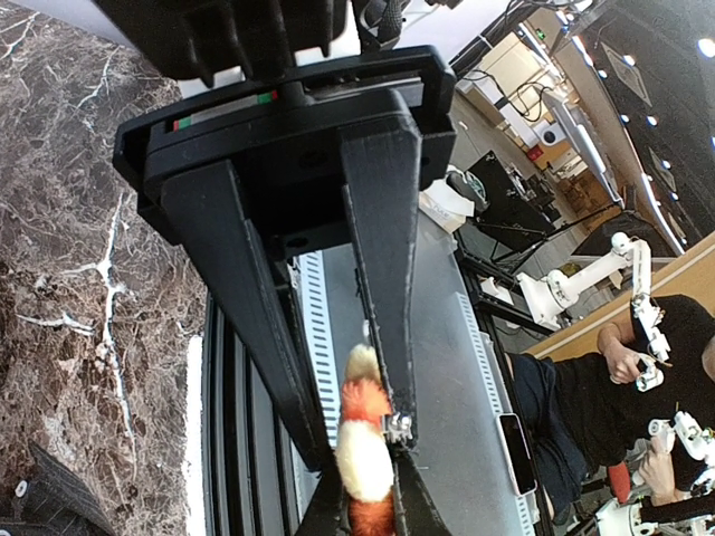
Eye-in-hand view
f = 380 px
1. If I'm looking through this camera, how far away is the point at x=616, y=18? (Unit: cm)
311.0 cm.
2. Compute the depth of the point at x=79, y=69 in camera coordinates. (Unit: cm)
40.3 cm.
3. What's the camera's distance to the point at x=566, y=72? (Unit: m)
4.258 m.
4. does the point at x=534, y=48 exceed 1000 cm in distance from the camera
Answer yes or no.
No.
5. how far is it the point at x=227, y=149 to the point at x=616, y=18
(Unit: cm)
522.1 cm.
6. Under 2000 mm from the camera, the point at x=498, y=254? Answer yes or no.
No.
